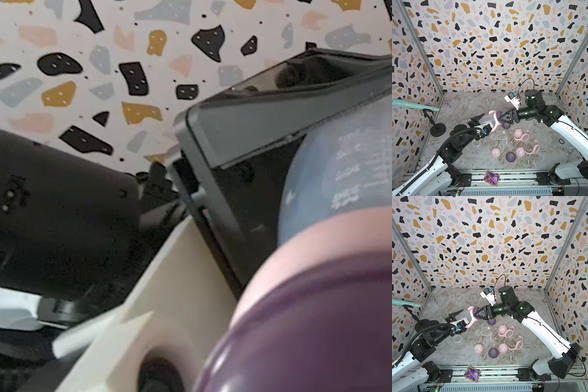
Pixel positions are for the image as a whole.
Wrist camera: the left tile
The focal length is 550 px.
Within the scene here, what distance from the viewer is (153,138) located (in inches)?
29.73

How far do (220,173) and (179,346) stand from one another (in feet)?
0.179

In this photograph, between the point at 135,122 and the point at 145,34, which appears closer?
the point at 145,34

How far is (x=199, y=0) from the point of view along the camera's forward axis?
65.1 cm

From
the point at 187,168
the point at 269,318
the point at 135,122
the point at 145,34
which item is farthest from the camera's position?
the point at 135,122

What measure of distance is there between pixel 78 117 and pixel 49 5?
12.8 cm

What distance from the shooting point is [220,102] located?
0.186 meters

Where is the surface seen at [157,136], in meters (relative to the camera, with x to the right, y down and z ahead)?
(-0.040, -0.072, 0.754)

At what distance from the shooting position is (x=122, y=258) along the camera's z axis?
10.13 inches

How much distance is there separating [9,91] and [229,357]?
66.7 centimetres

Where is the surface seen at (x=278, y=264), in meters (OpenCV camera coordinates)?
(0.014, 0.011, 0.096)

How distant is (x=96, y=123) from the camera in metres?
0.741

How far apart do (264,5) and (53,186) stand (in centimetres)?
47.1

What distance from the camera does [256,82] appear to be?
192 millimetres

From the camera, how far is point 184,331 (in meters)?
0.172

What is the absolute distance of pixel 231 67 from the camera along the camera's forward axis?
0.699 metres

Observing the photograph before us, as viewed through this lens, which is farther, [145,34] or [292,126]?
[145,34]

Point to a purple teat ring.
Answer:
[387, 374]
